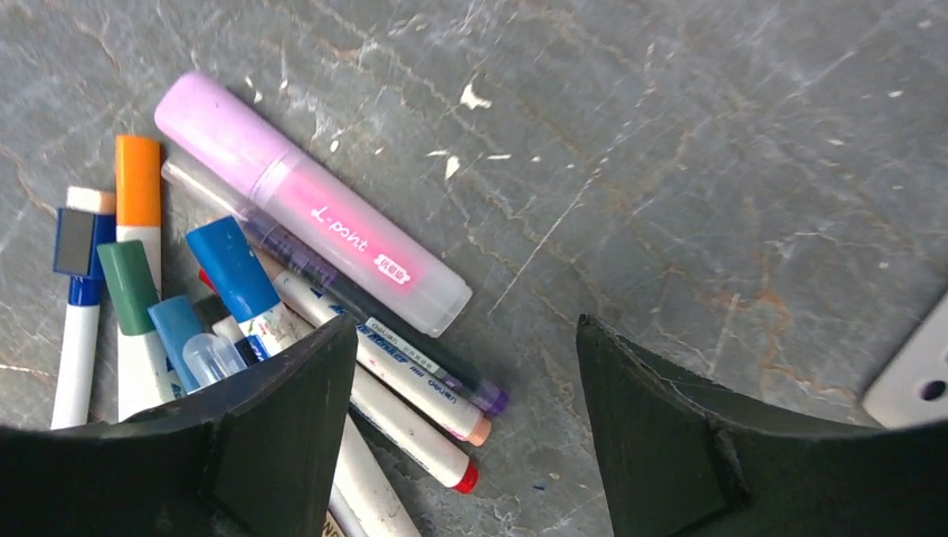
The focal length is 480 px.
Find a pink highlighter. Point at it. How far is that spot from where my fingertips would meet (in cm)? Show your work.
Where the fingertips would meet: pixel (466, 324), depth ≈ 15.0 cm
Pink highlighter: pixel (206, 120), depth ≈ 15.2 cm
Forward = object depth - fingertip depth = 15.2 - 15.0 = 0.2 cm
Right of the fingertips ≈ -8.2 cm
Down from the fingertips ≈ -6.4 cm
Straight-line distance = sqrt(forward^2 + right^2 + down^2) = sqrt(0.2^2 + (-8.2)^2 + (-6.4)^2) = 10.4 cm
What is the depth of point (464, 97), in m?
0.171
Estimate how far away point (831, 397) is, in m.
0.185
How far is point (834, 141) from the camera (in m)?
0.177
